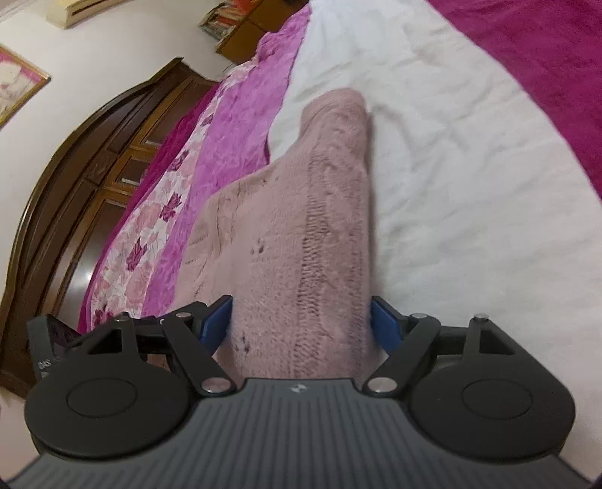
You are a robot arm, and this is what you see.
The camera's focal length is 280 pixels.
Operator: The point at (68, 280) is further than the point at (255, 278) by how much?
[A] 0.630 m
[B] 0.902 m
[C] 1.290 m
[D] 1.846 m
Robot: [A] 0.630 m
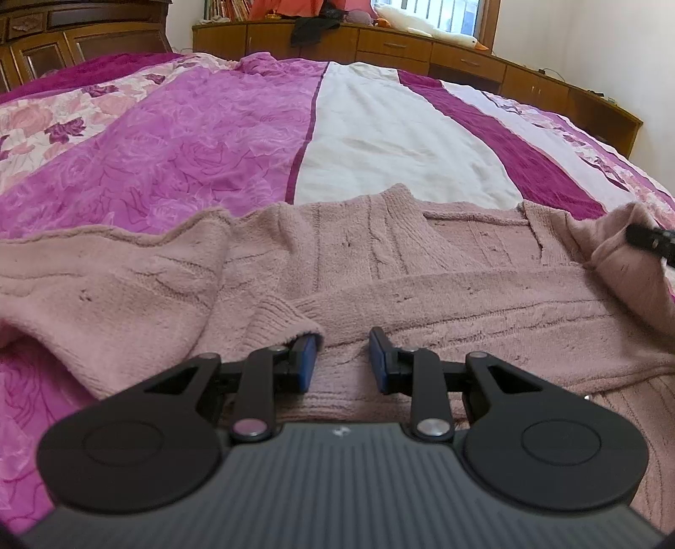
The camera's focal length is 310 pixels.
Operator: The point at (217, 59) is further than the point at (167, 359) by how much?
[A] 1.661 m
[B] 0.490 m
[C] 0.902 m
[D] 0.266 m
Robot: [C] 0.902 m
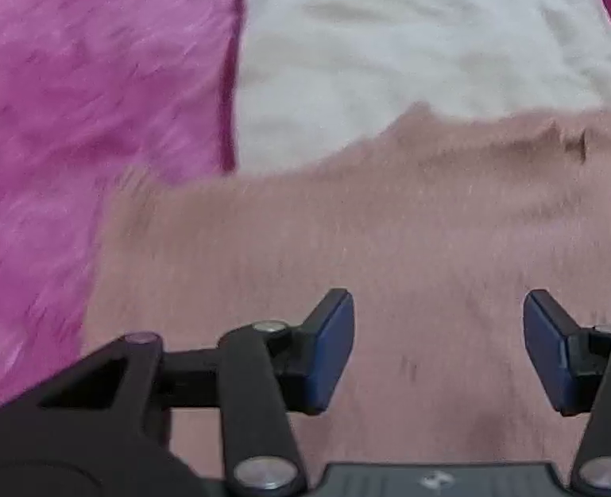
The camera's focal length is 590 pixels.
Operator: The point at (279, 26) is further than the point at (337, 176) by how much?
[A] 0.156 m
[B] 0.087 m
Robot: [B] 0.087 m
